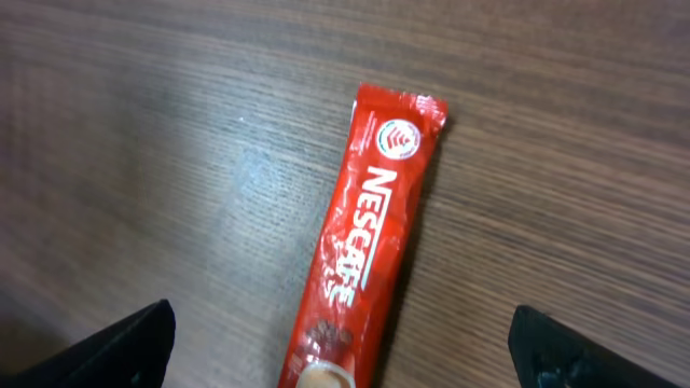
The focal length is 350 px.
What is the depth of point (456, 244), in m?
0.125
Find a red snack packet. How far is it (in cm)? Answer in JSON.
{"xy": [399, 119], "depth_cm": 12.9}
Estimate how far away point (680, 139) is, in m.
0.117
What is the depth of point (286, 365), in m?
0.118
